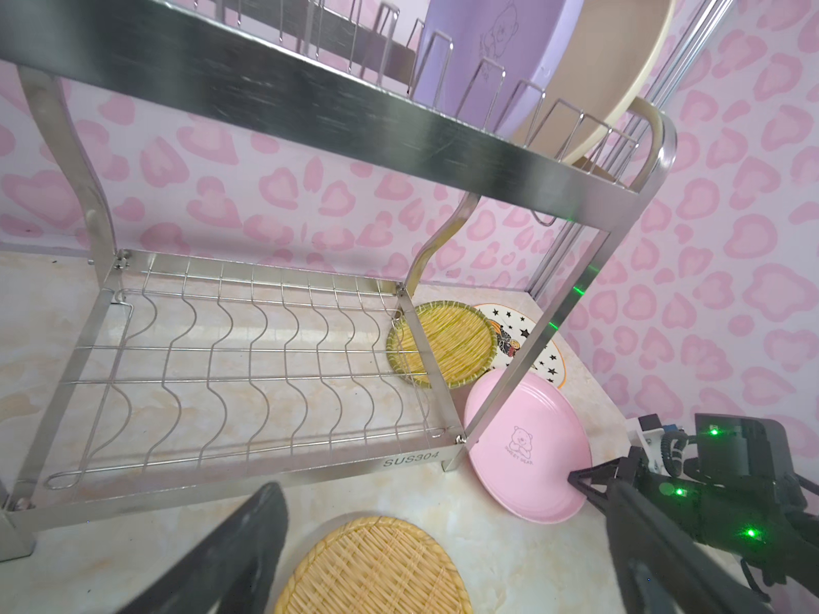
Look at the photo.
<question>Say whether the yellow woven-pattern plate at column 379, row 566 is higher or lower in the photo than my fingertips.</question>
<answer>Lower</answer>
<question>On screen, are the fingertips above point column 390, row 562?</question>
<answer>Yes</answer>
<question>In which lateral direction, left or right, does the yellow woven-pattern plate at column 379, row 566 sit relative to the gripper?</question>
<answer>Left</answer>
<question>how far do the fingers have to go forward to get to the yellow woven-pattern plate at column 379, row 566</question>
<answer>0.125 m</answer>
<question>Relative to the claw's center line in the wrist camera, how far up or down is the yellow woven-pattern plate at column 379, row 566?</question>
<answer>Down by 0.267 m</answer>
